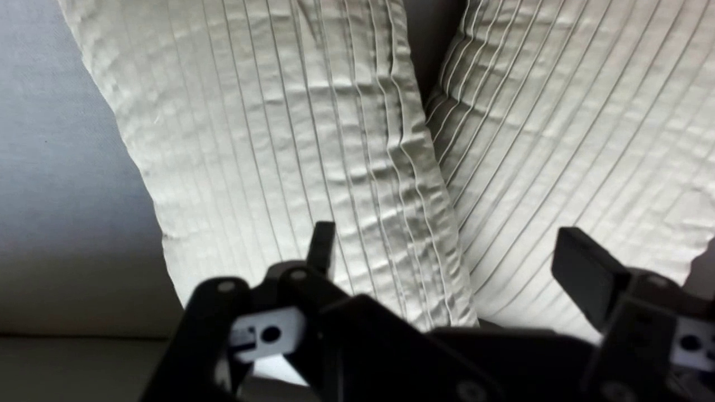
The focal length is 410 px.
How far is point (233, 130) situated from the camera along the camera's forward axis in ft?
0.86

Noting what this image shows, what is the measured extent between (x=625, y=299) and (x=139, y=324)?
49.8cm

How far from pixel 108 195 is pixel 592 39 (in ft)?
1.50

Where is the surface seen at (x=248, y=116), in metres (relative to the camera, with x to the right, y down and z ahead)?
(-0.071, -0.054, 0.260)

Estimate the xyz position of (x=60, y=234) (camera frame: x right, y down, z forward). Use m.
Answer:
(-0.318, 0.035, 0.435)

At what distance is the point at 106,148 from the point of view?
409 mm

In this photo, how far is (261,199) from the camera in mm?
271

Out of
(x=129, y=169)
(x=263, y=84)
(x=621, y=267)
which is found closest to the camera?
(x=621, y=267)

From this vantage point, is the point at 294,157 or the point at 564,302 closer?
the point at 294,157

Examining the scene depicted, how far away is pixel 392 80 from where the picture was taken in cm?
27.5

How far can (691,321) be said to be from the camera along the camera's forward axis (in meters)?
0.11

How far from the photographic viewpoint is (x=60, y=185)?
1.370ft

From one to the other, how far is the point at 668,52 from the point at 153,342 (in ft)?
1.82

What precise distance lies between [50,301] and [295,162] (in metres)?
0.39

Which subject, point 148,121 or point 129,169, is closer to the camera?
point 148,121

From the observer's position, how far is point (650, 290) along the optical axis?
111 millimetres

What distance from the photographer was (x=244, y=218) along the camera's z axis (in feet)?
0.90

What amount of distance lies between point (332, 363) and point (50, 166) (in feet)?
1.46

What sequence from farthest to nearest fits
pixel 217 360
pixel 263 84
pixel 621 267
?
1. pixel 263 84
2. pixel 621 267
3. pixel 217 360

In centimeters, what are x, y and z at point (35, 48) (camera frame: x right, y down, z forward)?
(-29.8, -14.1, 37.6)

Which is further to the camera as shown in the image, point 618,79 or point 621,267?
point 618,79

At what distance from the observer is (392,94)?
27.5 centimetres

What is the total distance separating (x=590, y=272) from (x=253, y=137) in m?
0.20
